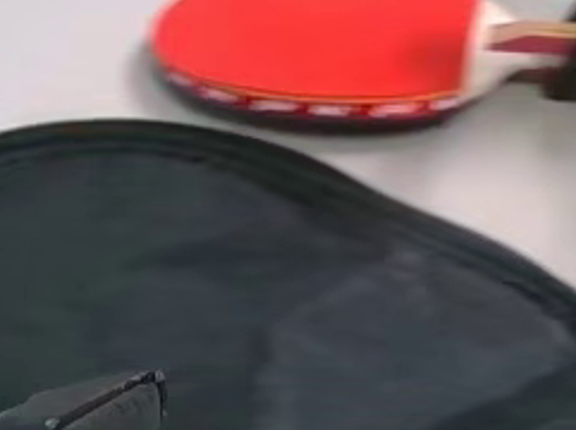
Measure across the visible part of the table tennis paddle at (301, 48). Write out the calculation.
Real size ≈ 18.0 cm
Edge pixels: (151, 48), (570, 48)
Apparent size = 570 - 151 = 419 px
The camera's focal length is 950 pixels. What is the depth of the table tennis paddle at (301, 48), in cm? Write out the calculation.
Distance = focal length × real size / apparent size = 950 × 18.0 / 419 = 40.8 cm
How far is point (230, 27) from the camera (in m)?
0.436
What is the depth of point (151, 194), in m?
0.345
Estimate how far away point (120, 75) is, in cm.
41.7
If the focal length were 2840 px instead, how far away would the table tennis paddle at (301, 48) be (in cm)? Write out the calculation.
Distance = focal length × real size / apparent size = 2840 × 18.0 / 419 = 122.0 cm
